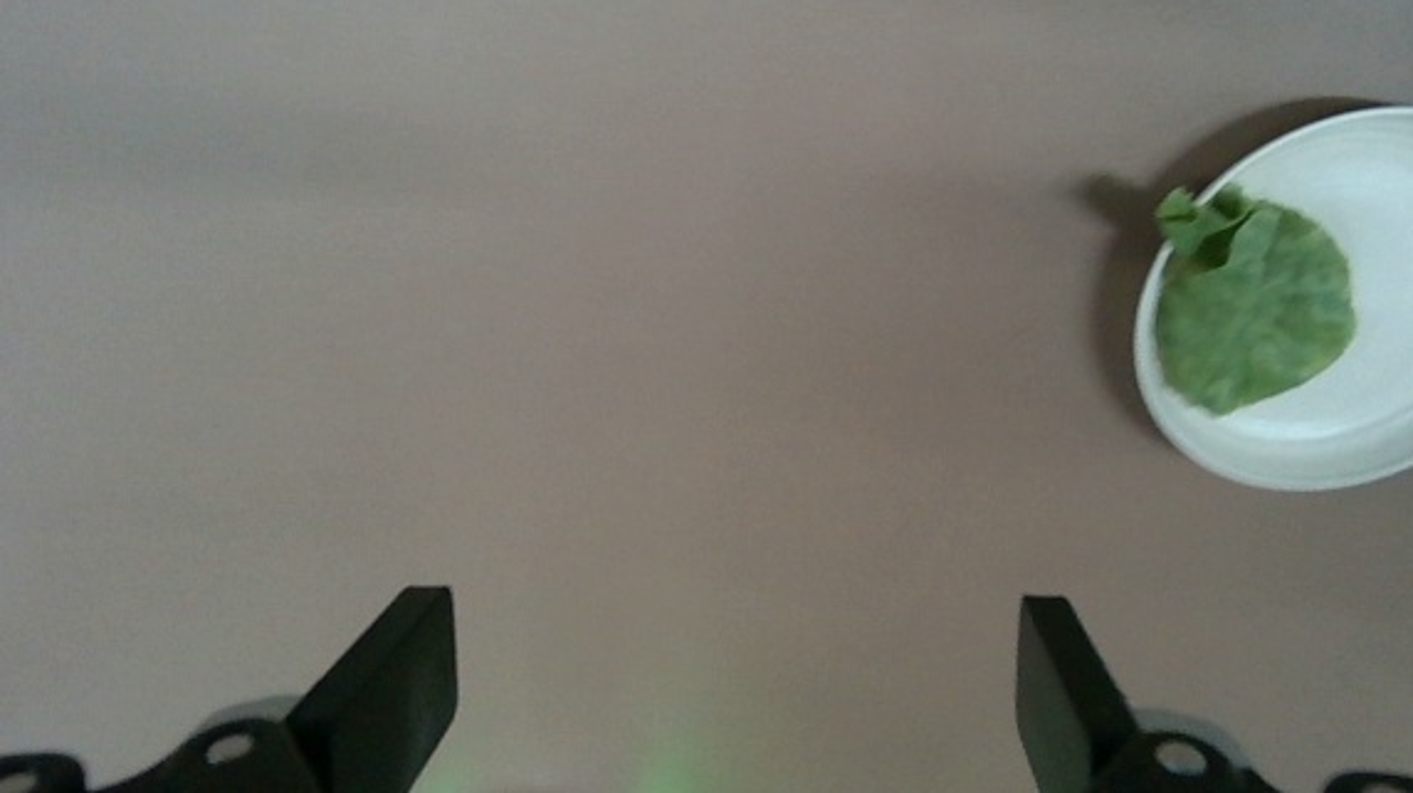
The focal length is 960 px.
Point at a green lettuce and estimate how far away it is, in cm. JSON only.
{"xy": [1253, 319], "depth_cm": 46.3}
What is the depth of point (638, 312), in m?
0.478
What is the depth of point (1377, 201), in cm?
44.7
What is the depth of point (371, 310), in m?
0.478
